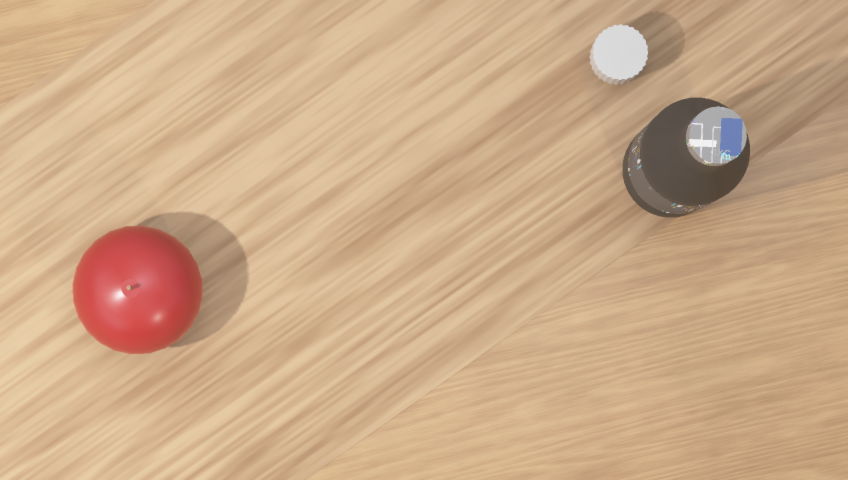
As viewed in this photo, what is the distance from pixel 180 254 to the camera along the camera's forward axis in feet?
4.657

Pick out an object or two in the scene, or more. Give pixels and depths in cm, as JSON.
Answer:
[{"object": "cap", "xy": [618, 54], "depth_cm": 145.4}]

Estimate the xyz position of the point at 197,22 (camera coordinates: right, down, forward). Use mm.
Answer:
(-141, -135, 1480)

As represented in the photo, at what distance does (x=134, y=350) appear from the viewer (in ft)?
4.663

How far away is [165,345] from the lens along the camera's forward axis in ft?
4.681

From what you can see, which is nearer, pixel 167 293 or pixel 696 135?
pixel 696 135

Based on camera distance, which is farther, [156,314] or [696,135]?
[156,314]

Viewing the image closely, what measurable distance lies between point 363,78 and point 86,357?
0.243 metres

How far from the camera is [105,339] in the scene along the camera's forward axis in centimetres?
141.7

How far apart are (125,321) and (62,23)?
20.4 cm

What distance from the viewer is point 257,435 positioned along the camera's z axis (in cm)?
146.8

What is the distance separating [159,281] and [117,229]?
0.164 feet

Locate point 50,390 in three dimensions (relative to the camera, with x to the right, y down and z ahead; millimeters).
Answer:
(-231, 93, 1469)

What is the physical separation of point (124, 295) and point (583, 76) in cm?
31.7

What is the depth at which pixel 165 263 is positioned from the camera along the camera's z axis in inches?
55.42

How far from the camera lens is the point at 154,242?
4.638ft

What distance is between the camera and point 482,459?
57.83 inches
